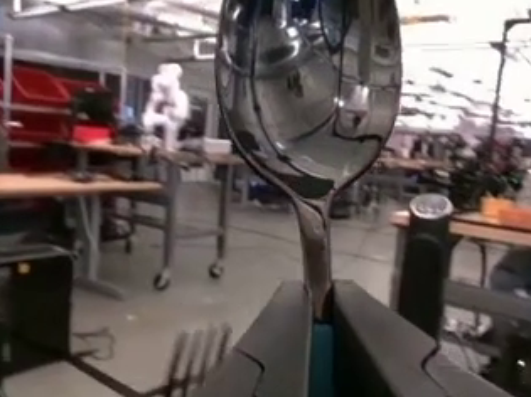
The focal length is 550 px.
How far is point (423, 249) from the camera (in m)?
1.541
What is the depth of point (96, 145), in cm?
378.6
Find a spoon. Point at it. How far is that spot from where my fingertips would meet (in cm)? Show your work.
Where the fingertips would meet: pixel (315, 300), depth ≈ 10.9 cm
Spoon: pixel (311, 37), depth ≈ 10.9 cm
Forward = object depth - fingertip depth = 10.9 - 10.9 = 0.0 cm
Right of the fingertips ≈ -0.1 cm
Down from the fingertips ≈ -5.3 cm
Straight-line distance = sqrt(forward^2 + right^2 + down^2) = sqrt(0.0^2 + (-0.1)^2 + (-5.3)^2) = 5.3 cm
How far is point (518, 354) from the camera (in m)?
2.032
